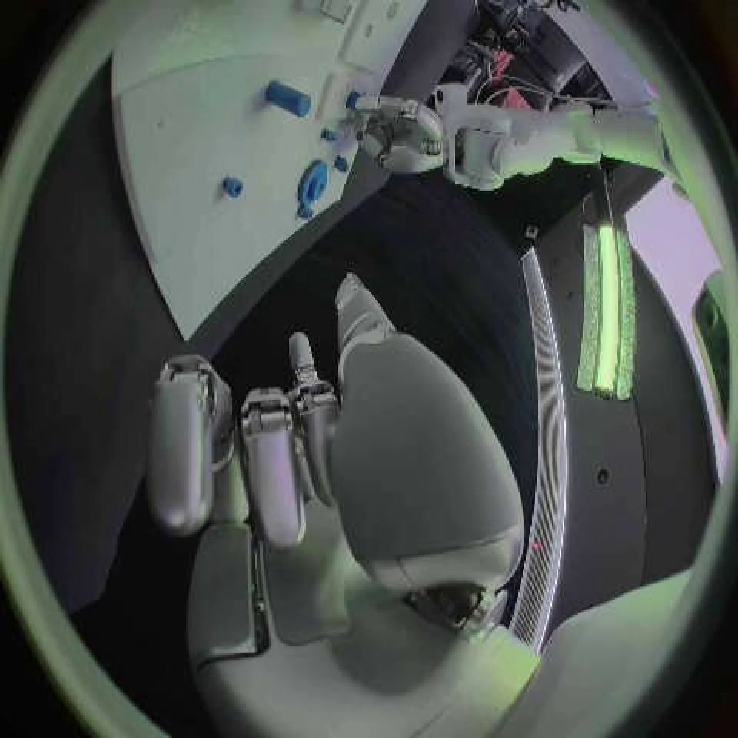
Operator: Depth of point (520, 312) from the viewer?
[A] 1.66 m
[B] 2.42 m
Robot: [A] 1.66 m
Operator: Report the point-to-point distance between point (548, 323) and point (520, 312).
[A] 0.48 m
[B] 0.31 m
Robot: [B] 0.31 m
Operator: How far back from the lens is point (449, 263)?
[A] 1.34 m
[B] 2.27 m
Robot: [A] 1.34 m
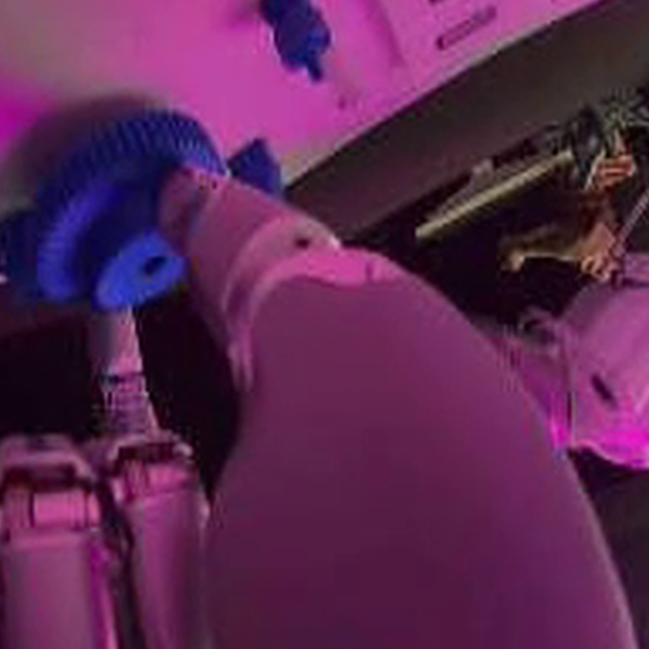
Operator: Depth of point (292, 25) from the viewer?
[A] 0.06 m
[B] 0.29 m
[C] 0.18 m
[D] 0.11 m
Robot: [D] 0.11 m
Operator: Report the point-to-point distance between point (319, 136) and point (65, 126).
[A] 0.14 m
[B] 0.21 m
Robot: [A] 0.14 m
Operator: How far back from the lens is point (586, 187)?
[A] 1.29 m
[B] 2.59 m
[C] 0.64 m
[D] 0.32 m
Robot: [A] 1.29 m
